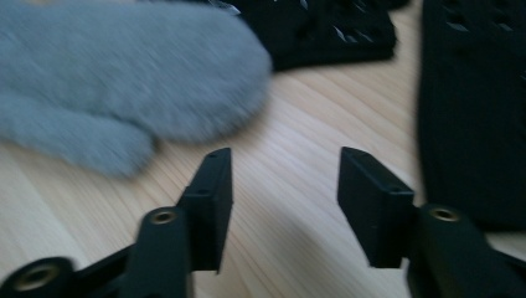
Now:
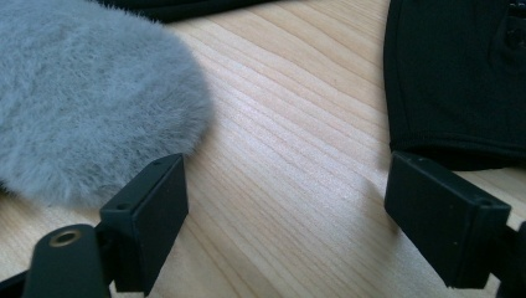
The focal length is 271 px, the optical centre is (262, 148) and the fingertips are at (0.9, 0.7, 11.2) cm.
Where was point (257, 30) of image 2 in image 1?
[302, 97]
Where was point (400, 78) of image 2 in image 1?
[433, 152]
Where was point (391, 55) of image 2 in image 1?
[425, 128]
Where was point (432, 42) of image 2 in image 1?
[460, 120]
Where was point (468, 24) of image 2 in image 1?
[489, 103]
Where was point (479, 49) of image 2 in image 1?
[499, 127]
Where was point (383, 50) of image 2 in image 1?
[418, 122]
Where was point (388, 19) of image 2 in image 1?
[421, 92]
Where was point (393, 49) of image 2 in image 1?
[427, 123]
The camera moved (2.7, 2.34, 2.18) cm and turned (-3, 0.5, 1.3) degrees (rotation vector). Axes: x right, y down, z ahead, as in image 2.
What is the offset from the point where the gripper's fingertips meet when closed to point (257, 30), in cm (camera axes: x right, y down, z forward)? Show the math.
Match in image 1: (302, 97)
Lens distortion: small
Without the rotation = (302, 97) rotated by (3, -0.5, -1.3) degrees = (299, 81)
Disparity in y = 81 - 30 = 51 px
Pixels from centre = 81 - 148 = -67 px
Depth = (focal length * move down - pixels from centre * move ahead) / disparity = (271 * 2.34 - (-67) * 2.18) / 51 = (634.14 - (-146.06)) / 51 = 780.2 / 51 = 15.3 cm
Right of the camera = (x - centre x) * depth / focal length = (257 - 262) * 15.3 / 271 = -0.3 cm
Down from the camera = (y - centre y) * depth / focal length = (30 - 148) * 15.3 / 271 = -6.7 cm
Offset = (right, down, depth) - fingertips = (-0.3, -6.7, 15.3) - (0.9, 0.7, 11.2) = (-1.2, -7.4, 4.1) cm
Between the fingers? no
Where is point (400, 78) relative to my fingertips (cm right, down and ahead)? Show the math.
Match in image 1: (433, 152)
Lens distortion: small
Without the rotation = (433, 152) rotated by (3, -0.5, -1.3) degrees = (430, 134)
Disparity in y = 134 - 78 = 56 px
Pixels from centre = 134 - 148 = -14 px
Depth = (focal length * move down - pixels from centre * move ahead) / disparity = (271 * 2.34 - (-14) * 2.18) / 56 = (634.14 - (-30.52)) / 56 = 664.66 / 56 = 11.9 cm
Right of the camera = (x - centre x) * depth / focal length = (400 - 262) * 11.9 / 271 = 6.1 cm
Down from the camera = (y - centre y) * depth / focal length = (78 - 148) * 11.9 / 271 = -3.1 cm
Offset = (right, down, depth) - fingertips = (6.1, -3.1, 11.9) - (0.9, 0.7, 11.2) = (5.2, -3.8, 0.7) cm
Between the fingers? no
